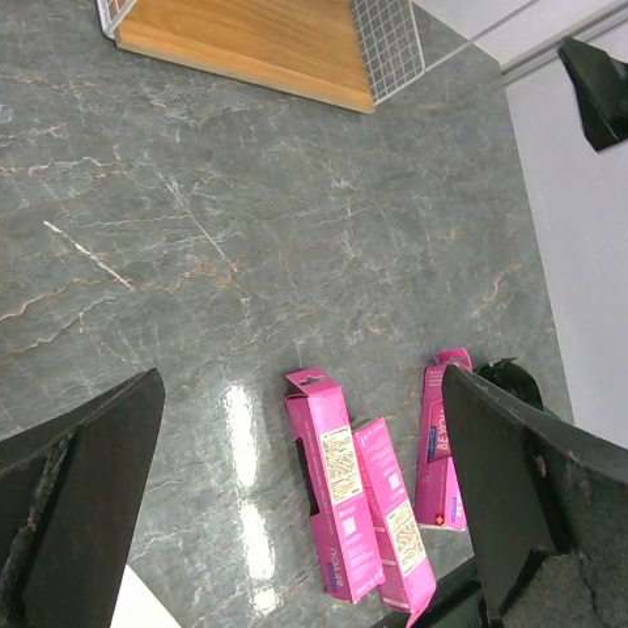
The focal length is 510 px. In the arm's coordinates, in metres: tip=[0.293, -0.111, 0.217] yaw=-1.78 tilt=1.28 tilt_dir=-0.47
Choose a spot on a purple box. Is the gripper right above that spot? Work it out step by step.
Purple box: pixel (440, 509)
Spot straight below the gripper: (69, 428)
Gap right in the image ≈ 0.329 m
Gap up in the image ≈ -0.056 m
Image right, in the arm's axes = (cos(yaw), sin(yaw)) = (cos(-1.78), sin(-1.78)) = (-0.208, -0.978)
Image up, in the arm's axes = (-sin(yaw), cos(yaw)) = (0.978, -0.208)
Move = gap right × image right + gap up × image up = 0.329 × (-0.208, -0.978) + (-0.056) × (0.978, -0.208) = (-0.123, -0.310) m
Target = tip + move = (0.293, -0.111) + (-0.123, -0.310) = (0.170, -0.421) m
Length of the move = √((-0.123)² + (-0.310)²) = 0.334 m
Lined up (within 0.02 m)? 0.334 ≥ 0.02, so no
